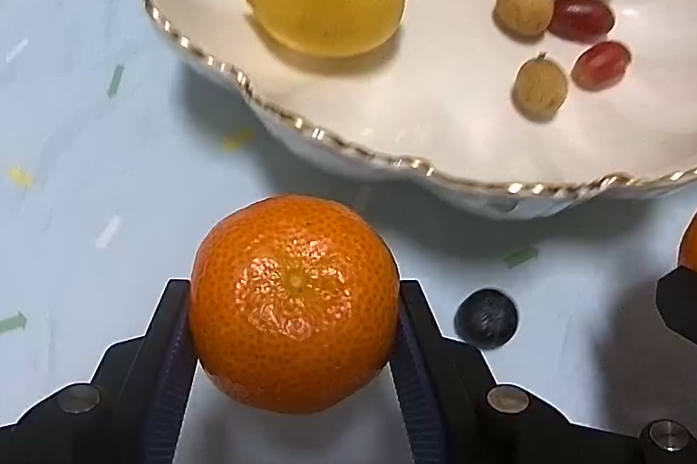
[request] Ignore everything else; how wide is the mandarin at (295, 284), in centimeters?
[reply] 4.0 centimeters
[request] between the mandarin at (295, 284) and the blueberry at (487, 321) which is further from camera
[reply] the blueberry
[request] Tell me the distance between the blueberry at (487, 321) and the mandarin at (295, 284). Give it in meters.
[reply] 0.100 meters
